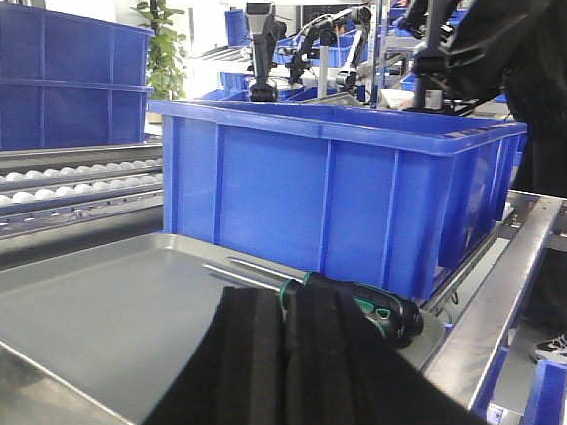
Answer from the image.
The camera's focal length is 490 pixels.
<question>How far apart are the screwdriver handles at (x=377, y=310) and pixel (x=522, y=9) in real space, point to point? No need to be exact.</question>
<answer>about 1123 millimeters</answer>
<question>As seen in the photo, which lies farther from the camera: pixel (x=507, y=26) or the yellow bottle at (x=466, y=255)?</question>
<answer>The camera can't see the yellow bottle from here.</answer>
<question>Say the depth of the tray at (x=90, y=319). No need to be exact.</question>
<answer>about 397 millimeters</answer>
<question>Determine whether pixel (x=228, y=381) or pixel (x=333, y=199) is closer to the camera.</question>
<answer>pixel (x=228, y=381)</answer>
<question>What's the distance from my viewpoint to pixel (x=565, y=98)? No need to be exact.</question>
<answer>about 1356 millimeters</answer>
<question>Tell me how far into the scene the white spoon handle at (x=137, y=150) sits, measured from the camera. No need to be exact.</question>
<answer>I don't see a white spoon handle.</answer>
